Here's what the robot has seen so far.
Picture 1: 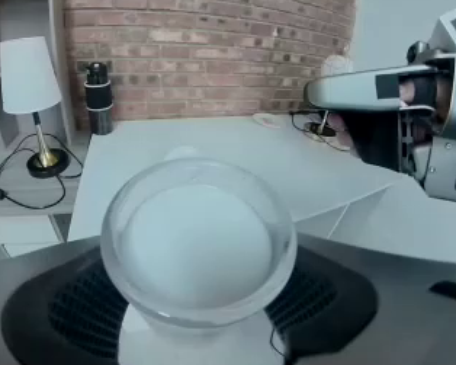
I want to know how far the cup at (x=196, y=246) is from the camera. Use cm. 7.6 centimetres
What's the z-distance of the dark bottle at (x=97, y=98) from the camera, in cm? 58.8 centimetres
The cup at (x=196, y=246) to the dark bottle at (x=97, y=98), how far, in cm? 71.2 centimetres
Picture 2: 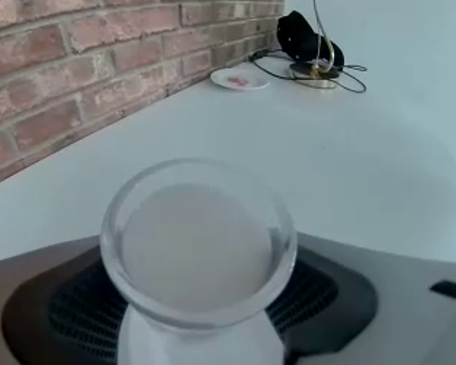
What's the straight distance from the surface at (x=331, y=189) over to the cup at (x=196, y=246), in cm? 24.8 centimetres
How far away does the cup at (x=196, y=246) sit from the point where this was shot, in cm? 9.5 centimetres
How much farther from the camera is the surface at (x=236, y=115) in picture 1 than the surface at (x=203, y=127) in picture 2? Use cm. 62.7 centimetres
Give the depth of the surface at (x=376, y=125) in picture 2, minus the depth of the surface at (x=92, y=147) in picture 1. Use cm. -19.7 centimetres
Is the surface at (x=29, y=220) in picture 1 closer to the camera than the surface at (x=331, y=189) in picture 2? no
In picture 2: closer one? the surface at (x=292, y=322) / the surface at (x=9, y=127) the surface at (x=292, y=322)
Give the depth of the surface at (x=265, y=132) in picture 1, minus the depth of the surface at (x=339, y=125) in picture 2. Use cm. 49.2 centimetres
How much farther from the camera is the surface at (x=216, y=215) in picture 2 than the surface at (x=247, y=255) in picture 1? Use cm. 2.3 centimetres
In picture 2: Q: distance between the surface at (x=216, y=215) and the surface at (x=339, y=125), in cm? 40.1 centimetres
